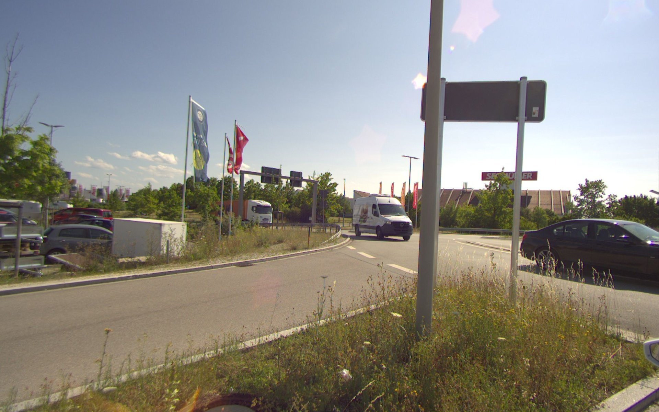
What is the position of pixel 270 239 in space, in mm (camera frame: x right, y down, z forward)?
(-3029, 1477, 16686)

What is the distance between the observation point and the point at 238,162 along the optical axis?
2157 cm

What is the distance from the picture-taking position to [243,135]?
22.1 m

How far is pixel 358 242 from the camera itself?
50.9 feet

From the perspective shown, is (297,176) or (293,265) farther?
(297,176)

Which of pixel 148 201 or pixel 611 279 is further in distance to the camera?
pixel 148 201

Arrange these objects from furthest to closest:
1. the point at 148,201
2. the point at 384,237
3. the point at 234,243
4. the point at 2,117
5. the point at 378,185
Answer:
the point at 378,185 > the point at 148,201 > the point at 384,237 > the point at 234,243 > the point at 2,117

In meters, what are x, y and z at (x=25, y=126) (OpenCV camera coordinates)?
(-7.89, -2.03, 8.68)

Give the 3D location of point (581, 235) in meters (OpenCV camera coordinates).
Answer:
(6.61, 0.69, 8.94)

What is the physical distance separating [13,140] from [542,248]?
1360cm

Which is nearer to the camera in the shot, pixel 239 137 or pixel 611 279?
pixel 611 279

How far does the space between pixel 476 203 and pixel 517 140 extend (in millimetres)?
51260

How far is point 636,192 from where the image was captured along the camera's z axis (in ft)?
235

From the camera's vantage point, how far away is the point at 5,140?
7804 mm

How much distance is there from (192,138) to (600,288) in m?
17.3

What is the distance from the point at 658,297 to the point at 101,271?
12035 millimetres

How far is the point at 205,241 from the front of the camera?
12118mm

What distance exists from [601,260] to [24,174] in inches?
558

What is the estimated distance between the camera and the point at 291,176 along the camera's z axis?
46614 mm

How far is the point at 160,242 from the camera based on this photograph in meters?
11.1

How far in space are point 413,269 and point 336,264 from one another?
6.55 ft

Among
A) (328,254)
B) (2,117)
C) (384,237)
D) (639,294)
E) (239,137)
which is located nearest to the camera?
(639,294)

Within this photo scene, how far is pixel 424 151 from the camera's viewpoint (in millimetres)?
3365
